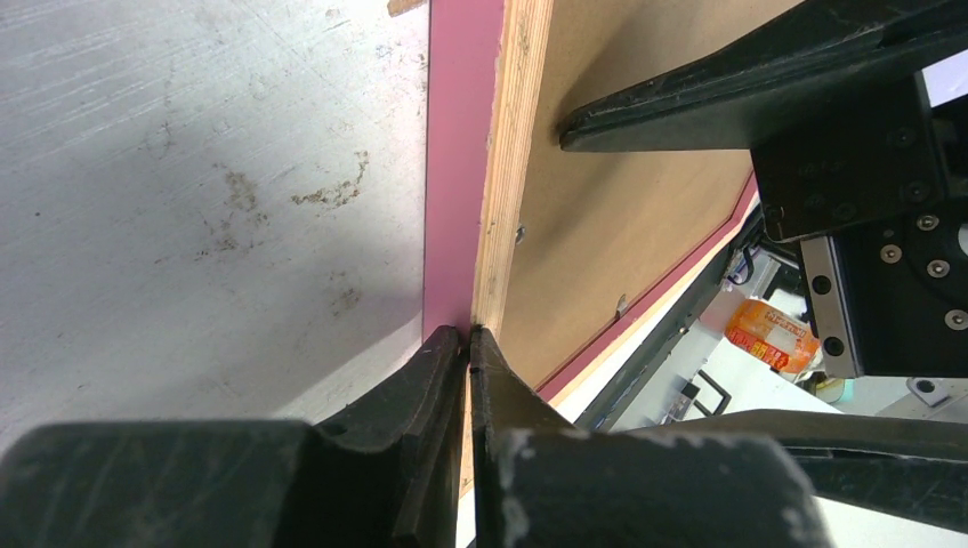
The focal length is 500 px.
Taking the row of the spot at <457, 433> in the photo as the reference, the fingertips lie above it.
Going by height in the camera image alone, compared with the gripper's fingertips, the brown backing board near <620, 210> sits higher.
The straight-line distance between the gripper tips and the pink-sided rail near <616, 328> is 16.4 centimeters.
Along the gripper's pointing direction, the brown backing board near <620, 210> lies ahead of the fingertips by 8.2 centimeters.
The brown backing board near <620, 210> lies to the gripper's right.
